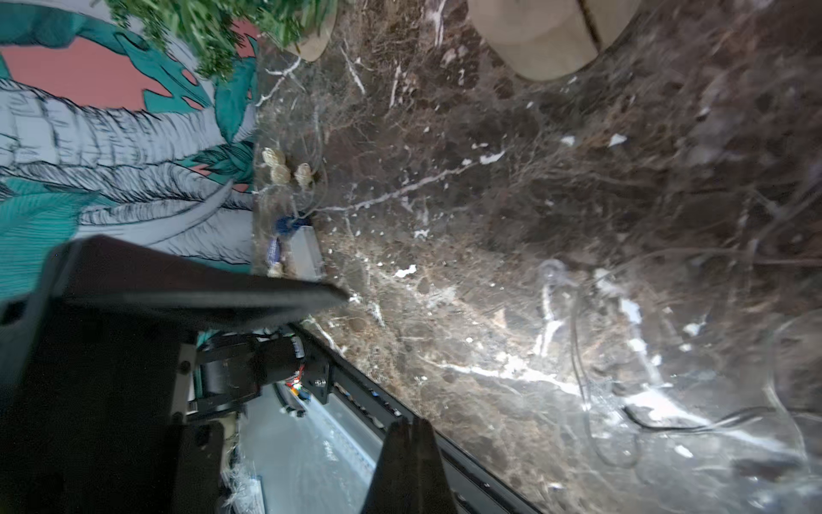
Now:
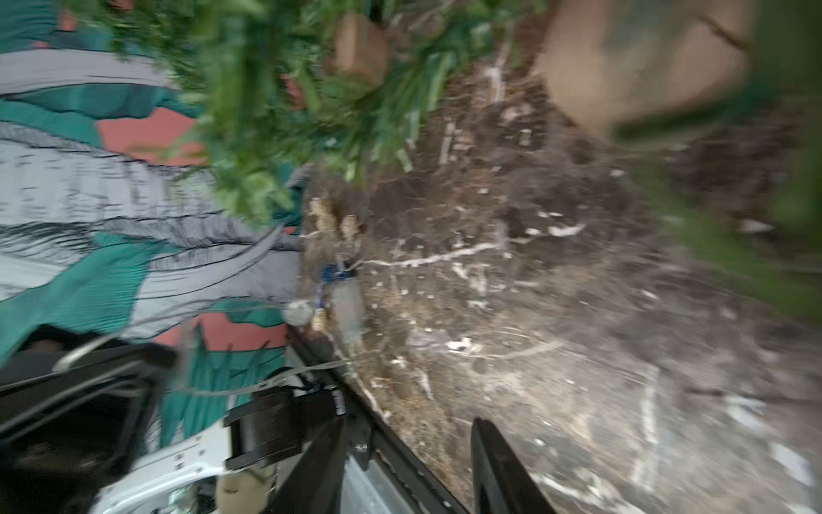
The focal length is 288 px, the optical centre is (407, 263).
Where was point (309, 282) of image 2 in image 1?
[264, 238]
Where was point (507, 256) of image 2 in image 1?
[446, 186]
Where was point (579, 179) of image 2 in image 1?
[502, 112]
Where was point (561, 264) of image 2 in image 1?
[488, 187]
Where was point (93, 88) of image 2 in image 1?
out of view
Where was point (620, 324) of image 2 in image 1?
[528, 230]
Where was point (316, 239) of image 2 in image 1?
[270, 193]
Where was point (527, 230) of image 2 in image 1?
[462, 161]
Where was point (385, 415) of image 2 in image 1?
[342, 350]
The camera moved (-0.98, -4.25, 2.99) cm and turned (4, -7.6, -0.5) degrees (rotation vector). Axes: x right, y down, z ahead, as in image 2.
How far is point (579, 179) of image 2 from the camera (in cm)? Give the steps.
In image 1: (502, 112)
Lens distortion: small, but non-square pixels can throw off triangulation
Estimated depth ≈ 19.5 cm
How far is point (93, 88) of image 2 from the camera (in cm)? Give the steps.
In image 1: out of view, so can't triangulate
Estimated depth ≈ 45.3 cm
